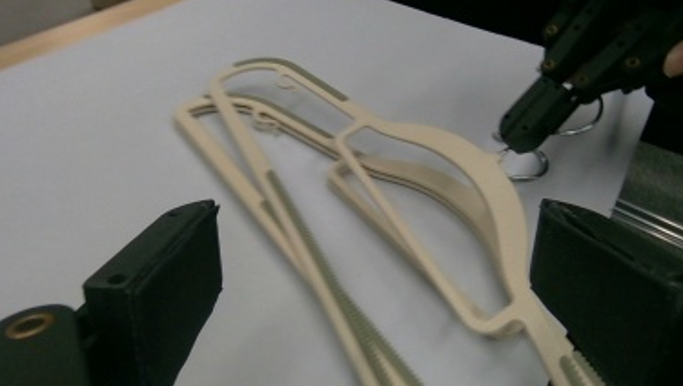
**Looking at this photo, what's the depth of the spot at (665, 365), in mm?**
62 mm

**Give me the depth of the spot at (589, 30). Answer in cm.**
21.5 cm

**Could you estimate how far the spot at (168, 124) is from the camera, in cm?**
31.5 cm

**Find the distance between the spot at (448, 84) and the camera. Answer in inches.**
14.5 in

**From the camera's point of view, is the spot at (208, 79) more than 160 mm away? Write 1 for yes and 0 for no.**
1

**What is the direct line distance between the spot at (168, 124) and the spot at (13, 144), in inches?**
4.5 in

